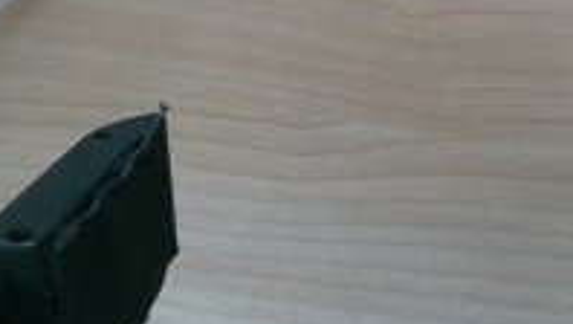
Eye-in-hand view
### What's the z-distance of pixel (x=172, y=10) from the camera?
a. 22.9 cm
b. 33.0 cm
a.

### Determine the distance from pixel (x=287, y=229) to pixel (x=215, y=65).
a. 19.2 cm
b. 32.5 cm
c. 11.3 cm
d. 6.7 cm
d.

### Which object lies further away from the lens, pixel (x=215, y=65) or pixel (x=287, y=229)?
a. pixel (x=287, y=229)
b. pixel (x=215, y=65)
b.

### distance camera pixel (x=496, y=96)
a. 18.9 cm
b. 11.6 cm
a.

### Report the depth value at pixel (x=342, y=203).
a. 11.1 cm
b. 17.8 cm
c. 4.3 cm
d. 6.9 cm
b.

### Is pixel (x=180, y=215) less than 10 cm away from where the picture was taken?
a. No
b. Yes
a.

